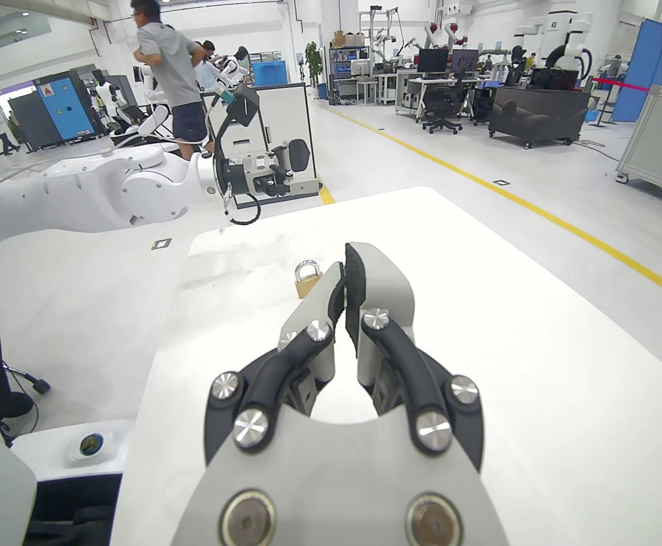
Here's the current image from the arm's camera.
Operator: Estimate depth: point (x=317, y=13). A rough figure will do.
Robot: ~5.0m.
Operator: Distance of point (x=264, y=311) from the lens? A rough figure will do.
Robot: ~0.4m.
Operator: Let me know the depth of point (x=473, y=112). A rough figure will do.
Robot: ~4.1m.
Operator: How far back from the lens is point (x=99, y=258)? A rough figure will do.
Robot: ~1.8m.
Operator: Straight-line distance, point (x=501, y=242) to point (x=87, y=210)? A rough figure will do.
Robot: ~0.7m.
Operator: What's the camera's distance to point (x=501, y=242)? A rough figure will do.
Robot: ~0.4m.
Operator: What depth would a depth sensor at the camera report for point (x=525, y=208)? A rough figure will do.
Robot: ~1.8m.
